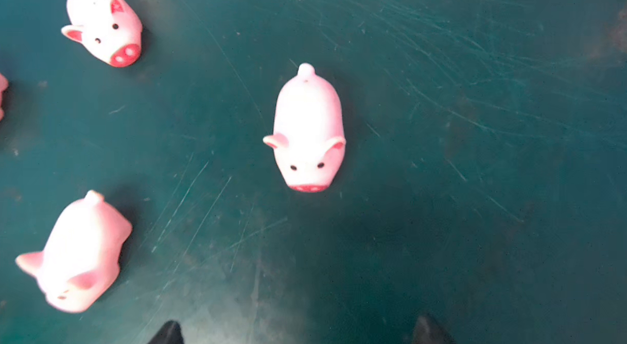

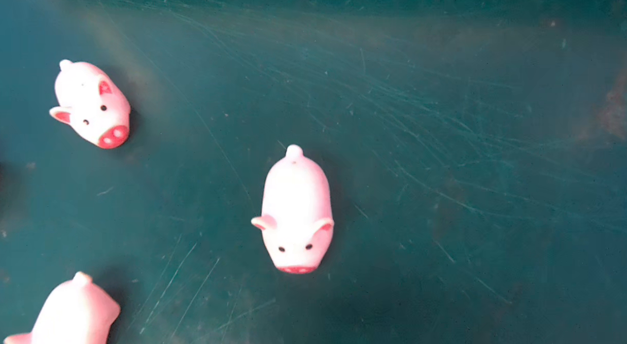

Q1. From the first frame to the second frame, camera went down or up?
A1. up

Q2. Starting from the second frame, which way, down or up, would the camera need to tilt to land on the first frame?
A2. down

